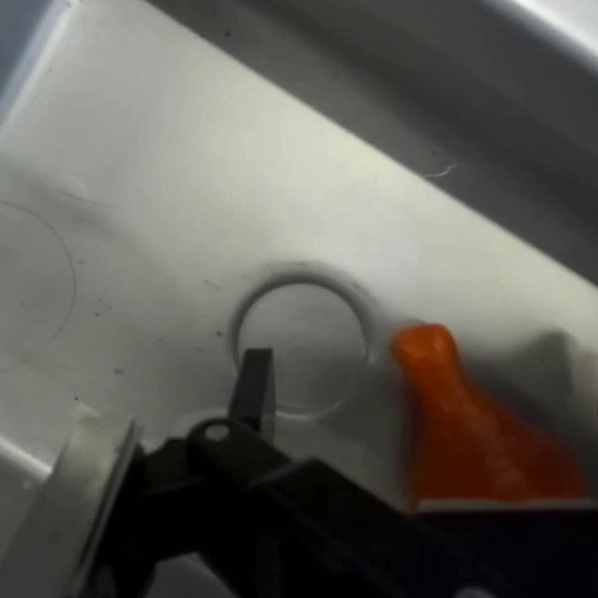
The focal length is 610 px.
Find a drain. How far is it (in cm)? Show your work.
Pixel: (300, 321)
Edge pixels: (266, 290), (343, 399)
Size in pixels = √((343 - 266)² + (399 - 290)²) = 133 px
True size ≈ 4.1 cm
Distance = focal length · true size / size in pixels = 610 · 4.1 / 133 = 18.8 cm
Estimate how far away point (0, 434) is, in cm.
19.0
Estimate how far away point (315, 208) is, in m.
0.180
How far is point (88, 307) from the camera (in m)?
0.185
